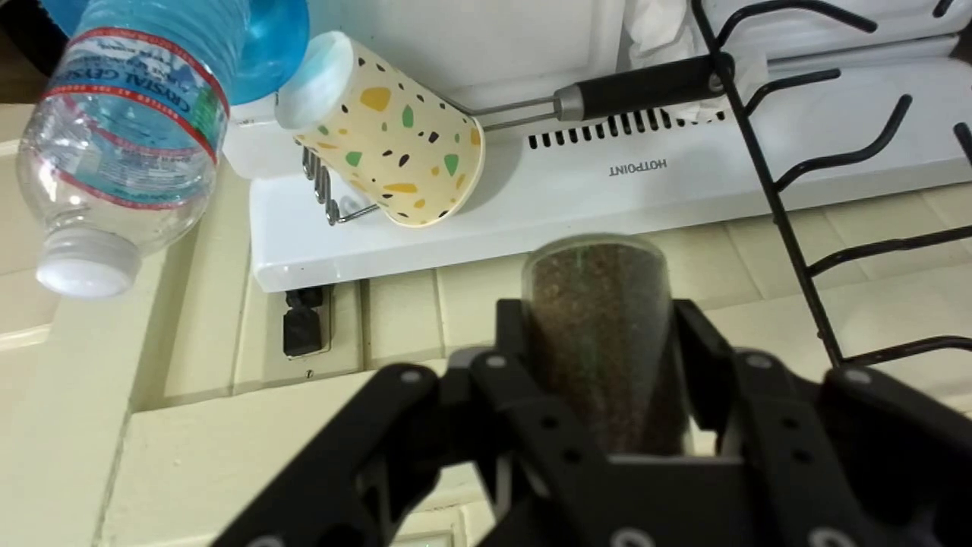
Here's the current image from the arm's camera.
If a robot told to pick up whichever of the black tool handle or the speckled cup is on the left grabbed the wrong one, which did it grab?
the black tool handle

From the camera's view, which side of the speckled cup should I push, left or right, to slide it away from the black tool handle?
right

